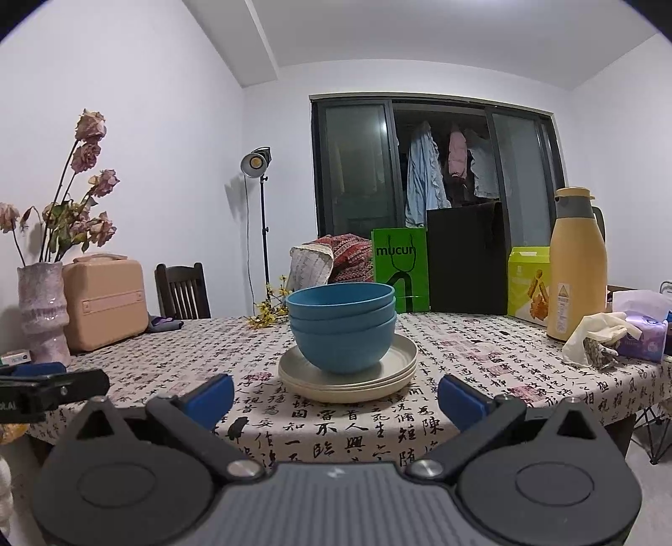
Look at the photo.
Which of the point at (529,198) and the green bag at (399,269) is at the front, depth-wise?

green bag at (399,269)

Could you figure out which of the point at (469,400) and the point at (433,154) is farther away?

point at (433,154)

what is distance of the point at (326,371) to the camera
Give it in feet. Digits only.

1.4

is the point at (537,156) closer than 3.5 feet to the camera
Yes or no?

no

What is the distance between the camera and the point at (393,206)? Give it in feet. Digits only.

8.2

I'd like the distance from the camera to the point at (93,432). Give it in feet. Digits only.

0.2

